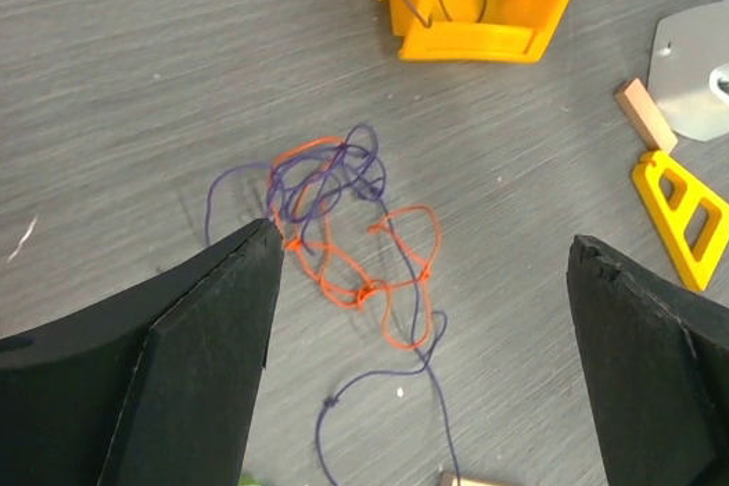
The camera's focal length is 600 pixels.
### Is the yellow triangular block near (x=657, y=169) less than 60 centimeters from where the fingers end?
(1) No
(2) Yes
2

### gripper pushed 20 centimeters where it points... still short of the small wooden block near (x=632, y=99)?
(1) Yes
(2) No
1

### how much left or right till im lined up with the small wooden block near (x=632, y=99)
(1) right 18.2 centimeters
(2) left 18.2 centimeters
1

